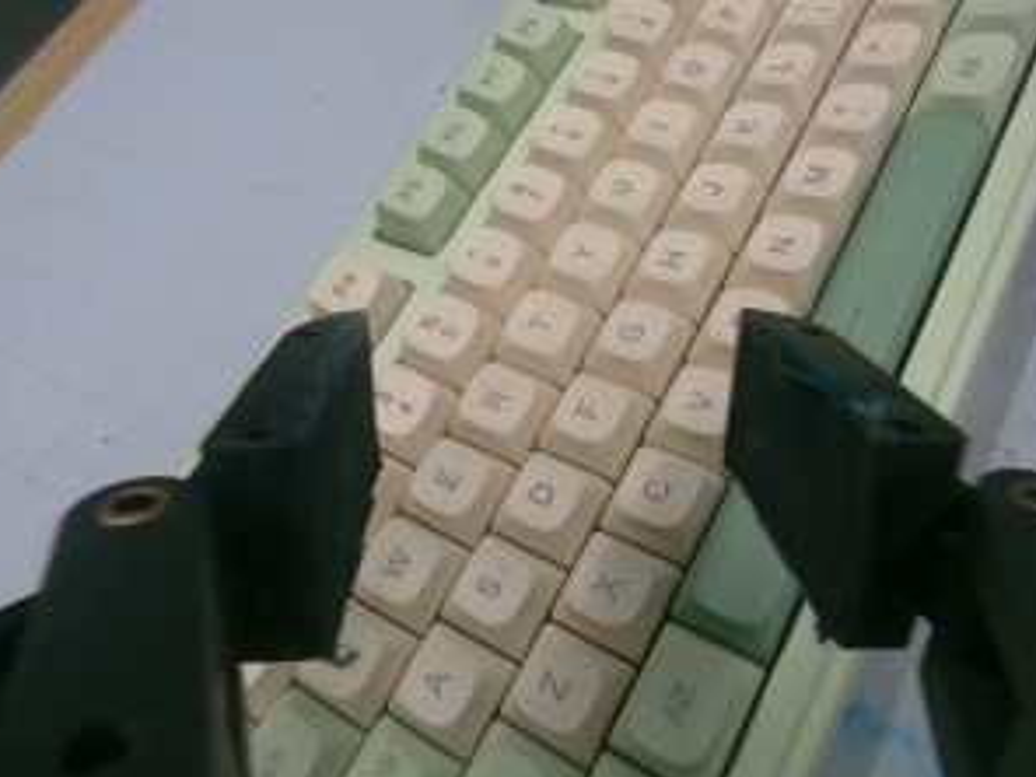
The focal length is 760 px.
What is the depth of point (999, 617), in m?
0.07
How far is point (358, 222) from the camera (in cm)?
19.1
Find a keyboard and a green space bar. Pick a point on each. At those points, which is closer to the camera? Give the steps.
Keyboard: pixel (691, 162), depth ≈ 17.1 cm
Green space bar: pixel (894, 257), depth ≈ 14.3 cm
Compare the depths: 14.3 < 17.1
Closer: green space bar
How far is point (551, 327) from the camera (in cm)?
15.7
